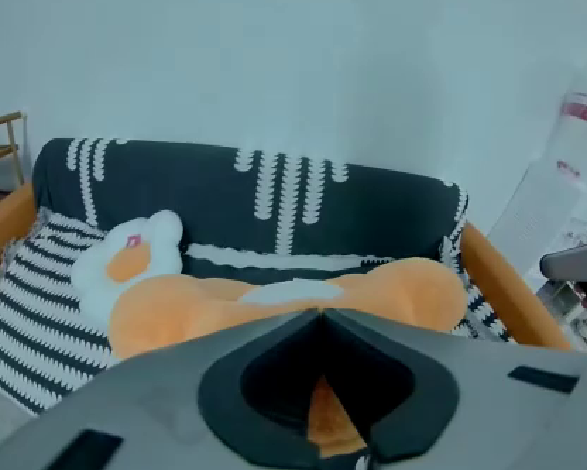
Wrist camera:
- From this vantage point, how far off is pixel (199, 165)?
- 20.7 in
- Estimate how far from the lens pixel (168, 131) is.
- 20.5 in
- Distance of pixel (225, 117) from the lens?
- 19.8 in
